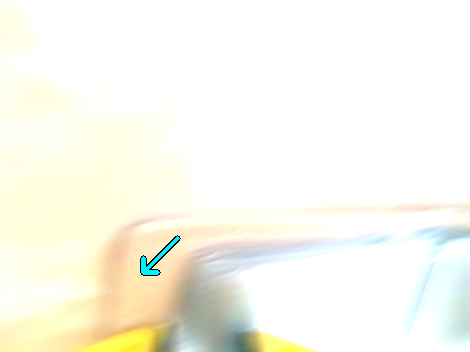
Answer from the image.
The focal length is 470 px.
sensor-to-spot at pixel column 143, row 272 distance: 8.9 centimeters
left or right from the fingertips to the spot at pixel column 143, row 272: left
